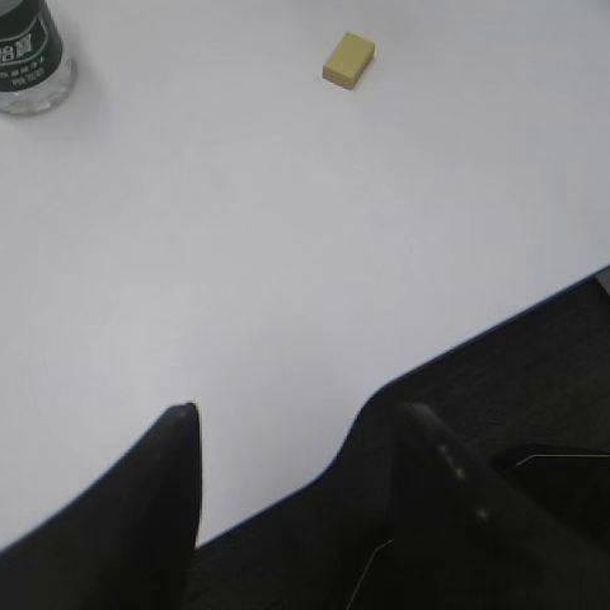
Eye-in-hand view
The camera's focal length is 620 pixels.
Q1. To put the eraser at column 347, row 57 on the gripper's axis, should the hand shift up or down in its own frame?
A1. up

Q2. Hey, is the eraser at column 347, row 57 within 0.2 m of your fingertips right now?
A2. no

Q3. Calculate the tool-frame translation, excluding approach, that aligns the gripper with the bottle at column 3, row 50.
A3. left 0.148 m; up 0.072 m

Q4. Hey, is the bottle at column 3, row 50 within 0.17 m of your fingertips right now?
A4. no

